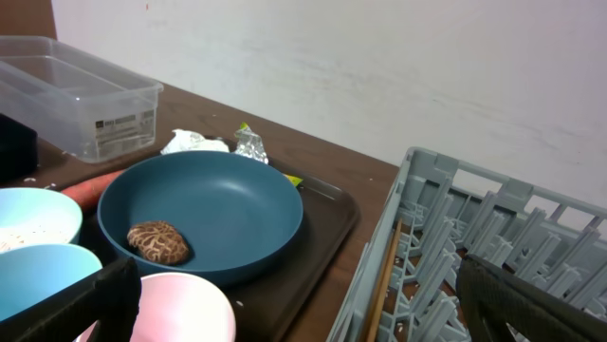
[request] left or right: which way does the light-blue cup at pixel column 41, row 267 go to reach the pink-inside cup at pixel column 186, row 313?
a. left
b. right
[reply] b
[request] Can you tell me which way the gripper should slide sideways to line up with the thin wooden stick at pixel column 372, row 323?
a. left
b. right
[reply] b
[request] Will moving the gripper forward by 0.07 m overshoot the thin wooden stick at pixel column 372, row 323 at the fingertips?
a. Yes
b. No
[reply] b
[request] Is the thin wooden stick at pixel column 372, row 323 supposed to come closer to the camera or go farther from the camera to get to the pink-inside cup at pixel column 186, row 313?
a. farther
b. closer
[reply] b
